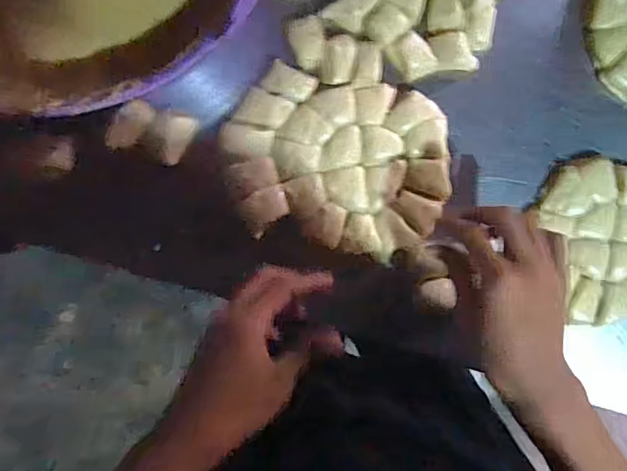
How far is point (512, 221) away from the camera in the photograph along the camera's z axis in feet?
1.221

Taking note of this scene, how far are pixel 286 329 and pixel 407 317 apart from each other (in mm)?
122

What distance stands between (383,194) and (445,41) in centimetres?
15.2

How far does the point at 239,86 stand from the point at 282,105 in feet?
0.156

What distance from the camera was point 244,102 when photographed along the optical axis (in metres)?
0.455

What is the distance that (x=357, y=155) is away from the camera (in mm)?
450

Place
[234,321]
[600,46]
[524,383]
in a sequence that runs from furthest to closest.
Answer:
[600,46] → [234,321] → [524,383]

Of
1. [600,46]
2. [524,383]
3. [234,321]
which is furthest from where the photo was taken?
[600,46]

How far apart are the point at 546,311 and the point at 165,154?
329mm

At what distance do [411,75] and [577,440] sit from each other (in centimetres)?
31.8

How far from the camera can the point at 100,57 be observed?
1.318 ft

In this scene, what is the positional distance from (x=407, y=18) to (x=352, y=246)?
0.214 meters

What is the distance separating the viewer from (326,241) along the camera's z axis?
17.72 inches

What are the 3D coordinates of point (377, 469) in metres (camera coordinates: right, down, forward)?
(0.053, 0.176, 0.415)

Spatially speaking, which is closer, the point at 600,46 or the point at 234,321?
the point at 234,321

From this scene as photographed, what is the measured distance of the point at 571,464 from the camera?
34.1 centimetres

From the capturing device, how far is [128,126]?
44.9cm

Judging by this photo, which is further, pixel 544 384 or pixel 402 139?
pixel 402 139

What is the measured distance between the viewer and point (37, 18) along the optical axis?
0.398m

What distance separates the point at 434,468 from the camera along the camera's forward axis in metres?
0.407

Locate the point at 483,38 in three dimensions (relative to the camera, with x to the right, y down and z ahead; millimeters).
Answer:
(160, -186, 449)

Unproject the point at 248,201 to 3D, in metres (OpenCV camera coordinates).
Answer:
(-0.053, -0.031, 0.454)

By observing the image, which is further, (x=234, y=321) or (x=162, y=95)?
(x=162, y=95)
